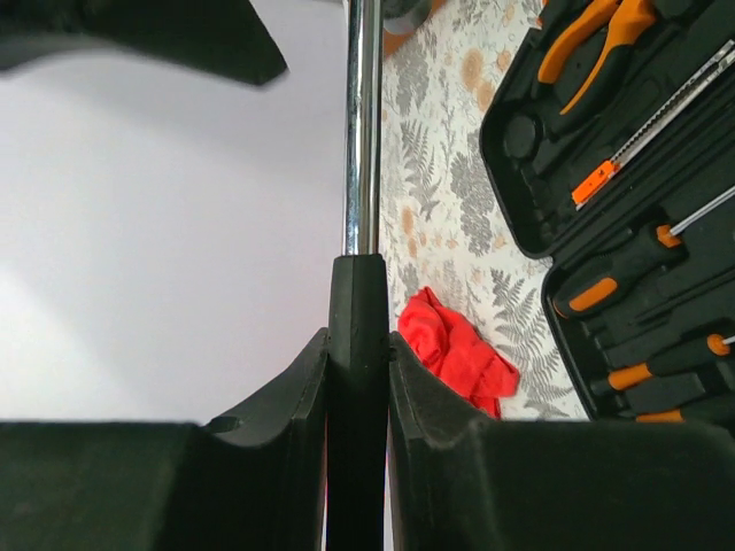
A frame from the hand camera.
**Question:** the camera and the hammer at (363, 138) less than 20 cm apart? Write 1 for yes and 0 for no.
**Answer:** 1

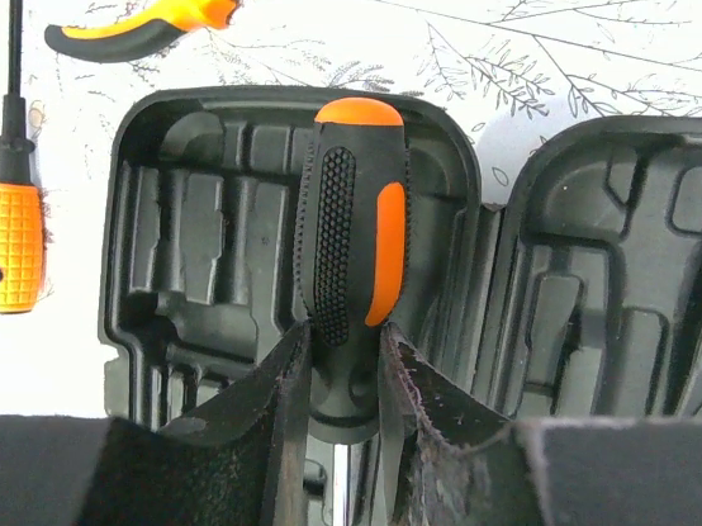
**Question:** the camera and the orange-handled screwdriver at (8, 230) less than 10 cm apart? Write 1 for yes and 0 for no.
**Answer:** 0

